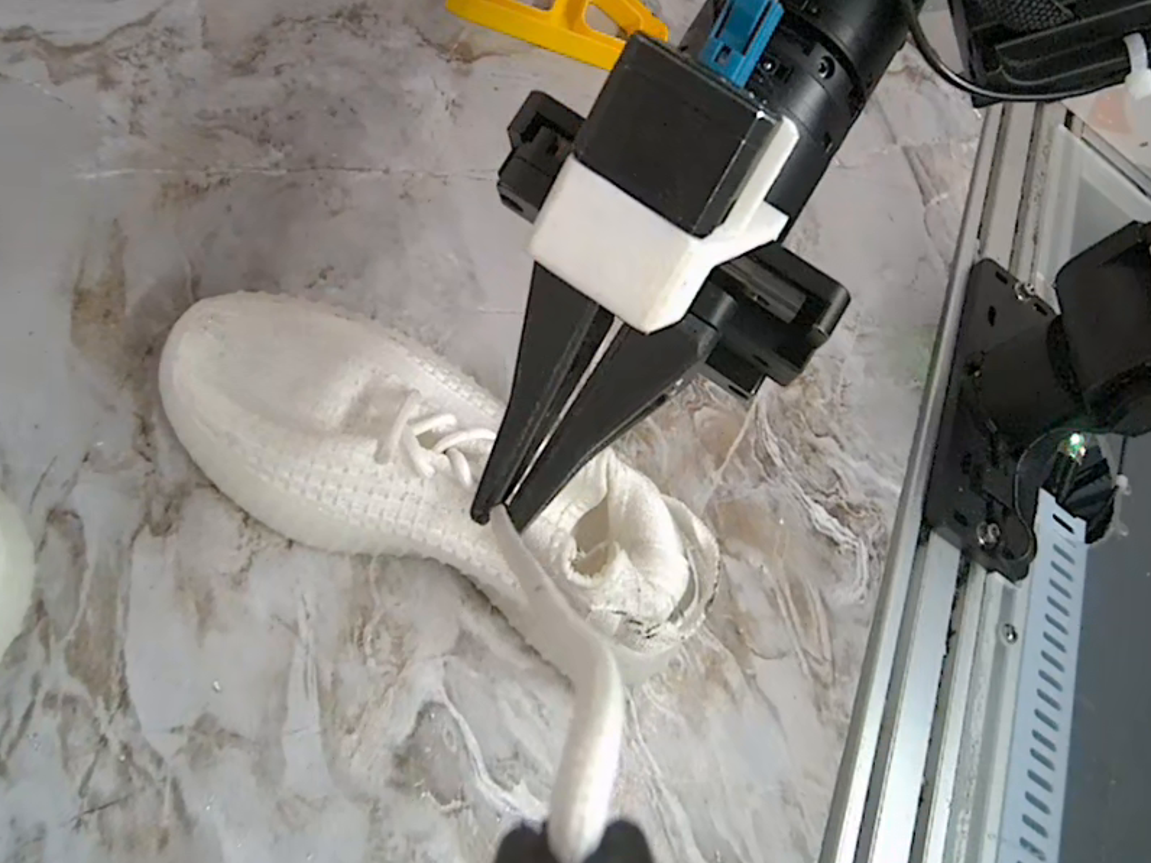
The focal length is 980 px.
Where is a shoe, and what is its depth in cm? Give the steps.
Pixel: (334, 424)
Edge pixels: (164, 353), (706, 606)
Span in pixels = √((706 - 164)² + (606 - 353)²) = 598 px
True span ≈ 22.8 cm
Distance = focal length × true span / span in pixels = 980 × 22.8 / 598 = 37.4 cm
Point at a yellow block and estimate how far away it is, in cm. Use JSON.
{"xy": [555, 26], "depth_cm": 54.2}
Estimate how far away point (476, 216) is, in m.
0.488
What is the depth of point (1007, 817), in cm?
48.8
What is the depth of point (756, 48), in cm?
24.4
